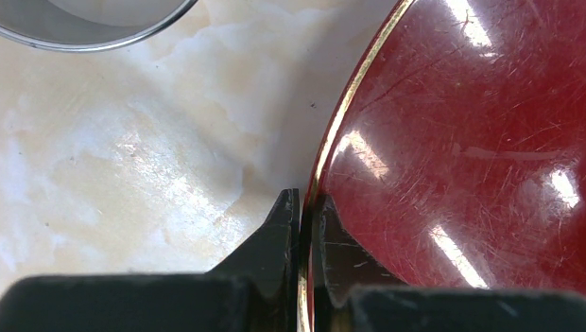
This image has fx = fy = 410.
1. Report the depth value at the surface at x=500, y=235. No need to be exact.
~0.16 meters
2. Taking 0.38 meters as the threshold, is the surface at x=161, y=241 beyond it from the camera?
Nope
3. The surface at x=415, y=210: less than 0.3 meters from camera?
Yep
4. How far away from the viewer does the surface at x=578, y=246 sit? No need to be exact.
~0.17 meters
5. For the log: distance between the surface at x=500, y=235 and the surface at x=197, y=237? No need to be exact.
~0.12 meters
